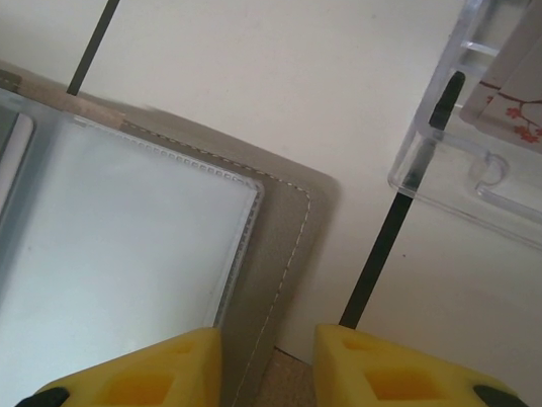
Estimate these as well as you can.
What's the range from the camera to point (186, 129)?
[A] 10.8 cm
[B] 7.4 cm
A
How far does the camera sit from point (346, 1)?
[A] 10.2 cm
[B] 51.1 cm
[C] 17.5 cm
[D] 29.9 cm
A
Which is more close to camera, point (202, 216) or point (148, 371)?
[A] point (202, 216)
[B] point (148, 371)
B
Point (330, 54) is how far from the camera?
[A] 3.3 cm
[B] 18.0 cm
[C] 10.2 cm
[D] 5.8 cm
C
